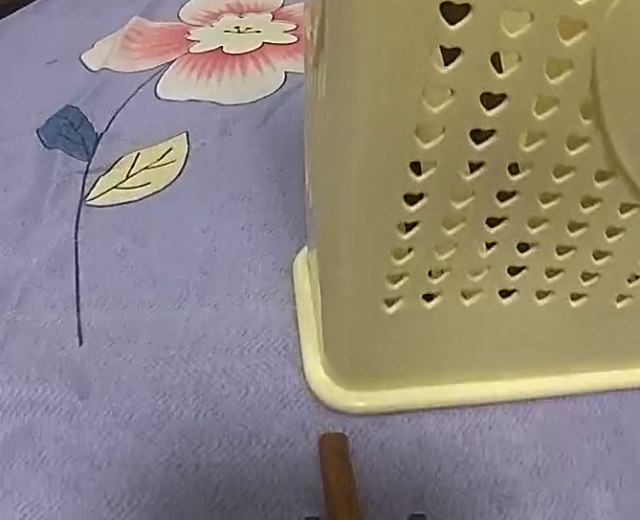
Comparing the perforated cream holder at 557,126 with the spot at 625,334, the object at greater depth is the spot at 625,334.
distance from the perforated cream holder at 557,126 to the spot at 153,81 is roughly 22.6 centimeters
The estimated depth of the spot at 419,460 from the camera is 13.4 centimeters.
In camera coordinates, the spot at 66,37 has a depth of 31.7 centimeters.
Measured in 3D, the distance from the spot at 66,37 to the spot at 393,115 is 30.6 centimeters.
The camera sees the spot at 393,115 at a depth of 8.7 centimeters.
